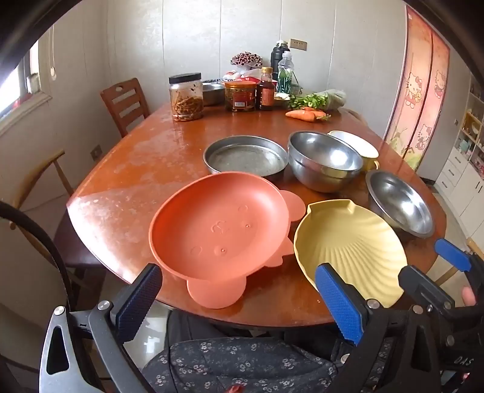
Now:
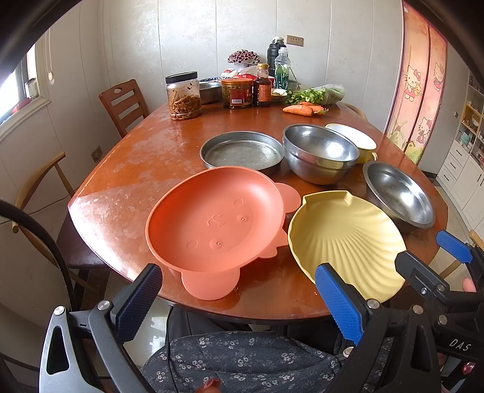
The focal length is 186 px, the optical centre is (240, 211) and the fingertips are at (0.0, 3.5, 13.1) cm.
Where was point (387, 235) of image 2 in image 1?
[388, 244]
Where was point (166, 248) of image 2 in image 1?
[170, 254]
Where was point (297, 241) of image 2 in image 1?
[302, 251]
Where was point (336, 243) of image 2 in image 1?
[339, 252]
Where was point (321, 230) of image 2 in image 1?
[324, 239]
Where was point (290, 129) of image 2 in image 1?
[295, 135]
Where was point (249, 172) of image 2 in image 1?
[253, 178]
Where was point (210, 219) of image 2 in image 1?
[214, 226]
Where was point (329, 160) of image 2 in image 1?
[333, 169]
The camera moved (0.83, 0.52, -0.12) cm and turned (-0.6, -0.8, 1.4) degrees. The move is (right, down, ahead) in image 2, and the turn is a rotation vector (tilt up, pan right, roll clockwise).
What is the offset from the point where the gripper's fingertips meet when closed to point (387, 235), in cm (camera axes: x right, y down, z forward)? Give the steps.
Same point in image 1: (388, 244)
Lens distortion: too large to triangulate
Estimated depth ≈ 17.4 cm
Right of the camera ≈ 18.0 cm
Down from the camera ≈ 3.0 cm
Offset = (right, down, depth) - fingertips = (18.0, 3.0, 17.4) - (0.0, 3.5, 13.1) = (18.0, -0.5, 4.3) cm
Between the fingers? no
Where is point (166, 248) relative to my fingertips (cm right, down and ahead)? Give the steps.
Same point in image 1: (170, 254)
Lens distortion: small
With the camera's turn undone = (170, 254) rotated by (0.6, 0.8, -1.4) degrees = (174, 253)
Disparity in x = 174 - 166 = 8 px, too small to triangulate
Estimated depth ≈ 17.1 cm
Right of the camera ≈ -7.3 cm
Down from the camera ≈ 3.7 cm
Offset = (right, down, depth) - fingertips = (-7.3, 3.7, 17.1) - (0.0, 3.5, 13.1) = (-7.3, 0.2, 4.0) cm
Between the fingers? no
